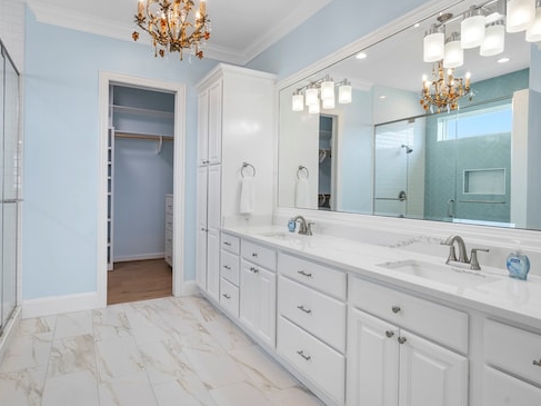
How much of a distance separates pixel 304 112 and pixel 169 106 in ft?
10.4

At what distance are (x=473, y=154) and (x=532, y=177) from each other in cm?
29

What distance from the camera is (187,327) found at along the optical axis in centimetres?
287

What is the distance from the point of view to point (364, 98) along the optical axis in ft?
7.71

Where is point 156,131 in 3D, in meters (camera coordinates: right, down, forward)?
(-1.86, -1.16, 5.17)

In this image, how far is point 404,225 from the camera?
2072 mm

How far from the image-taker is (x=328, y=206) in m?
2.72

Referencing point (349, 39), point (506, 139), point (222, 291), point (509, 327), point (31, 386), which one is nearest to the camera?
point (509, 327)

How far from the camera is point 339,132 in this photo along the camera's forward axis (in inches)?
103

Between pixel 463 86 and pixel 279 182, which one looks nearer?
pixel 463 86

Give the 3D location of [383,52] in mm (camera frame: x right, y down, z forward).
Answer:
(749, -1001, 2191)

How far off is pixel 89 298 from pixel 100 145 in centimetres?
155

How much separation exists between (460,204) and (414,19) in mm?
1122

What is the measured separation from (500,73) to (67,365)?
10.2ft

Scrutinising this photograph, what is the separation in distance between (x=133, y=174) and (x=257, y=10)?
3.43 metres

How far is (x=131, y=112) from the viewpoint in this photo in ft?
16.2

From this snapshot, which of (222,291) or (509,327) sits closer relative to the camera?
(509,327)

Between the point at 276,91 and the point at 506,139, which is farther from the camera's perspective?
the point at 276,91

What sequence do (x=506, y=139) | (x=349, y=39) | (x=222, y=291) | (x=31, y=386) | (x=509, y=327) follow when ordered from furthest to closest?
(x=222, y=291), (x=349, y=39), (x=31, y=386), (x=506, y=139), (x=509, y=327)

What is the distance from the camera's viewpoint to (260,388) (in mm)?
2052

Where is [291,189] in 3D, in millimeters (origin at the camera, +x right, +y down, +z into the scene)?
(196, -133, 3169)

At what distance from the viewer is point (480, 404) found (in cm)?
115

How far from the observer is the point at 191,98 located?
3716 millimetres
